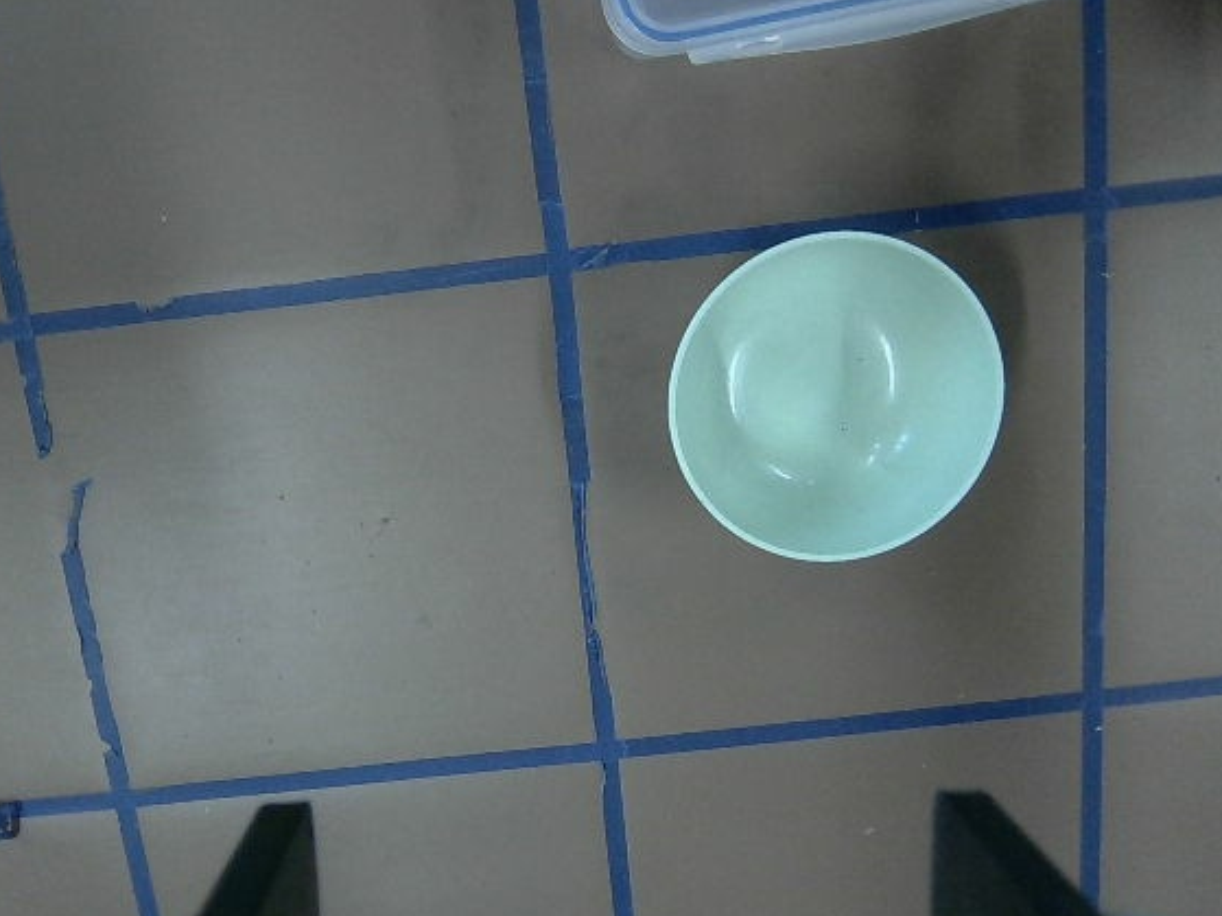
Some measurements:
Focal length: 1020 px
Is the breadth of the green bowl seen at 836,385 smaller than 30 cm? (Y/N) Y.
